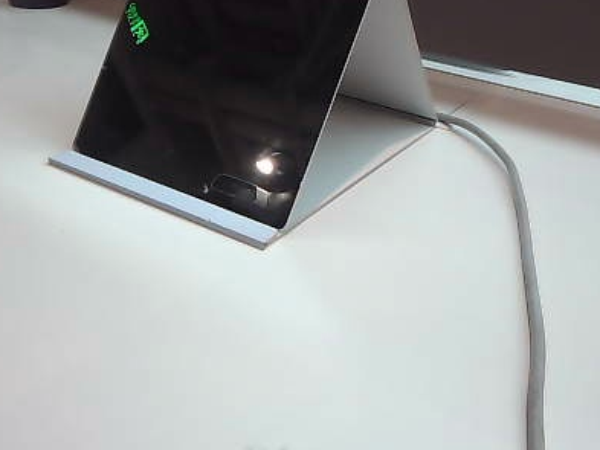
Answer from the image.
What is the distance between the camera and the spot at pixel (84, 321)? -> 0.354 m.
how much further is the spot at pixel (478, 238) than the spot at pixel (3, 313) from the cam -> 0.096 m.
How far would I have to move to get from the spot at pixel (548, 116) to the spot at pixel (567, 345) in a straight line? -> 0.341 m.
Which is the more distant of the spot at pixel (293, 267) and the spot at pixel (548, 116)? -> The spot at pixel (548, 116).
Find the depth of the spot at pixel (412, 408). -> 0.317 m.
